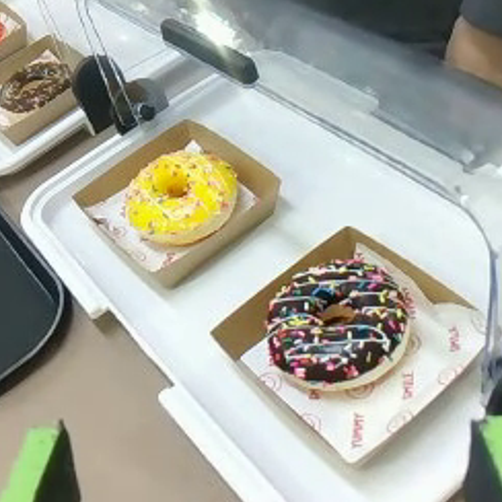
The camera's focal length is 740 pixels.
**If the arm picks up objects in order from the left of the image to the right, which does it grab first, the yellow donut located at <184, 194> or the chocolate donut located at <338, 321>?**
The yellow donut

**In a photo editor, should I drag the yellow donut located at <184, 194> right or left to bring it horizontally closer to the chocolate donut located at <338, 321>?**
Right

